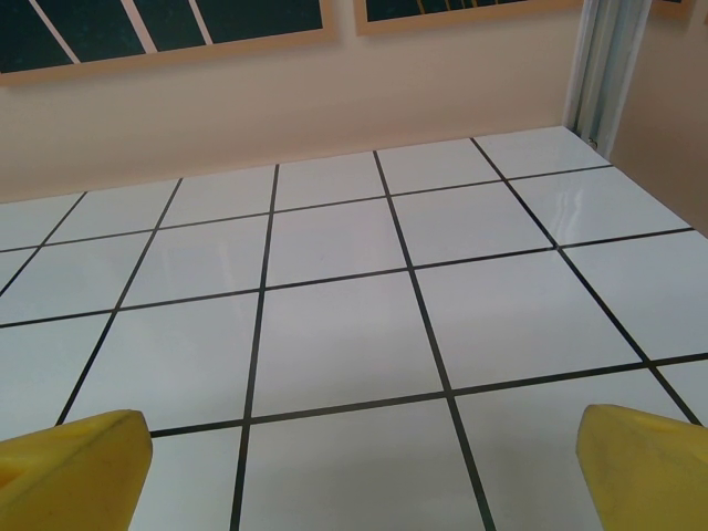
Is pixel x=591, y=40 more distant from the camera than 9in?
Yes.
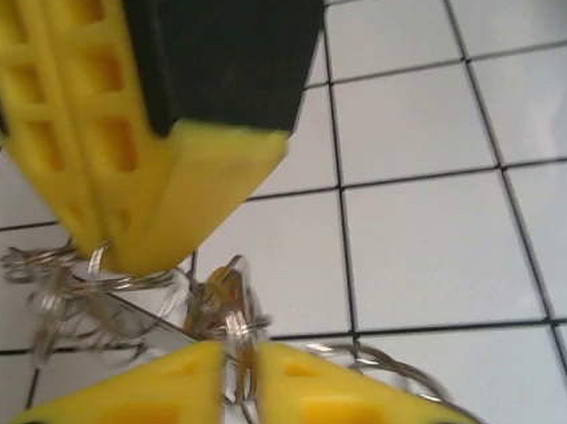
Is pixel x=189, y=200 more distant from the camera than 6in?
No.
